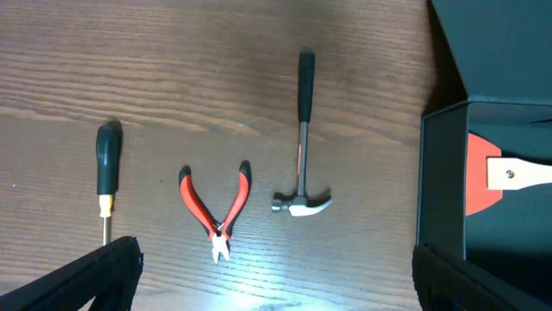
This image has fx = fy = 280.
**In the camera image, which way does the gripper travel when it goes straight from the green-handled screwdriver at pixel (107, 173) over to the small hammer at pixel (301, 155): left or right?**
Right.

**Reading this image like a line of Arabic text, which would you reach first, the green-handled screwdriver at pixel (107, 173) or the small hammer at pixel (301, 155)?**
The small hammer.

